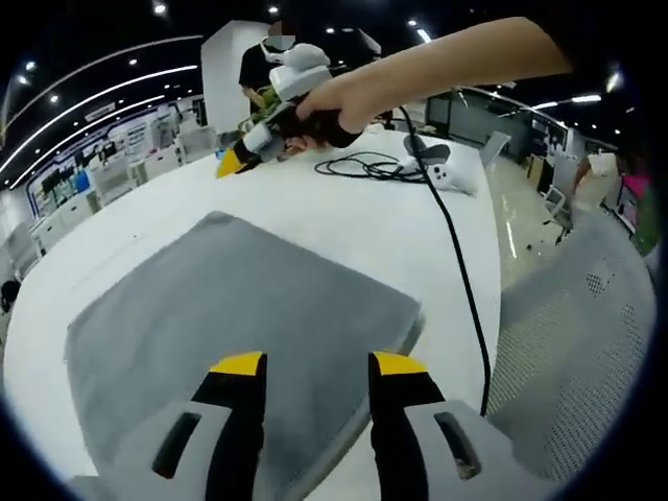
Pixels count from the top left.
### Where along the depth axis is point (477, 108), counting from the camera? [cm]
About 379.6 cm.

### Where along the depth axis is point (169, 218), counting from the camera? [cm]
About 38.8 cm.

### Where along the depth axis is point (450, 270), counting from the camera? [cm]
About 25.1 cm.

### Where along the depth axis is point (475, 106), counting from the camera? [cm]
About 381.3 cm.

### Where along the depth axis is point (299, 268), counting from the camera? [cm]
About 25.9 cm.

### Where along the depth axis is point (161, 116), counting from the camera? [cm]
About 380.6 cm.

